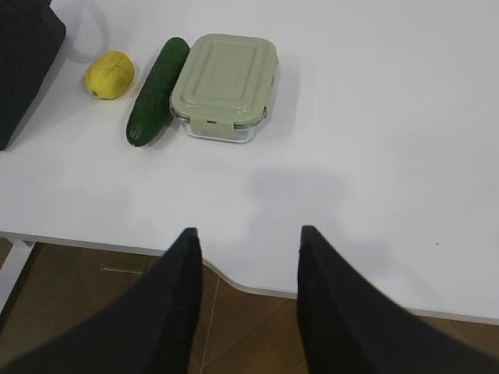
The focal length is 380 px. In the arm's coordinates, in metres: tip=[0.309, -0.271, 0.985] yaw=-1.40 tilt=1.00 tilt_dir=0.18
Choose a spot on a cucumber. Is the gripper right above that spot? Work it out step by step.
Cucumber: pixel (150, 114)
Going straight down, the gripper lands at: (245, 356)
Error right in the picture ≈ -0.104 m
Error up in the picture ≈ 0.242 m
Picture right, in the arm's axes = (cos(yaw), sin(yaw)) = (cos(-1.40), sin(-1.40)) = (0.170, -0.985)
Picture up, in the arm's axes = (-sin(yaw), cos(yaw)) = (0.985, 0.170)
Move = error right × picture right + error up × picture up = -0.104 × (0.170, -0.985) + 0.242 × (0.985, 0.170) = (0.221, 0.144) m
Goal = tip + move = (0.309, -0.271) + (0.221, 0.144) = (0.530, -0.127) m
Distance to move = √(0.221² + 0.144²) = 0.264 m
Lined up (within 0.02 m)? 0.264 ≥ 0.02, so no
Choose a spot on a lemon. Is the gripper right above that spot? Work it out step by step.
Lemon: pixel (110, 75)
Going straight down, the gripper lands at: (245, 356)
Error right in the picture ≈ -0.161 m
Error up in the picture ≈ 0.308 m
Picture right, in the arm's axes = (cos(yaw), sin(yaw)) = (cos(-1.40), sin(-1.40)) = (0.170, -0.985)
Picture up, in the arm's axes = (-sin(yaw), cos(yaw)) = (0.985, 0.170)
Move = error right × picture right + error up × picture up = -0.161 × (0.170, -0.985) + 0.308 × (0.985, 0.170) = (0.276, 0.211) m
Goal = tip + move = (0.309, -0.271) + (0.276, 0.211) = (0.585, -0.060) m
Distance to move = √(0.276² + 0.211²) = 0.347 m
Lined up (within 0.02 m)? 0.347 ≥ 0.02, so no
